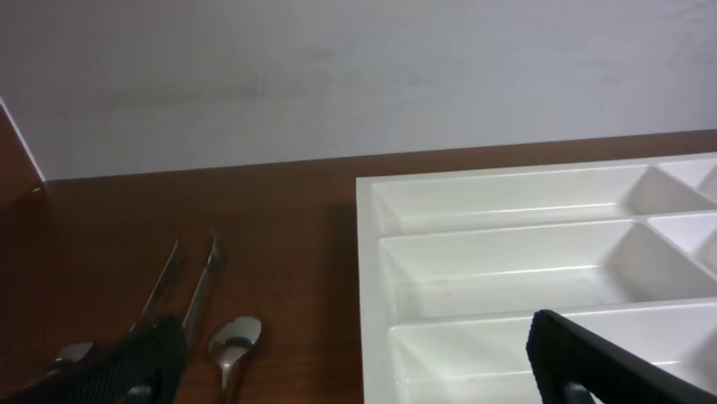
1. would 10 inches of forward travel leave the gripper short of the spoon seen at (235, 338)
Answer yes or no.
No
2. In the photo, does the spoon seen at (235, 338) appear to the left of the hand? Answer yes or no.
Yes
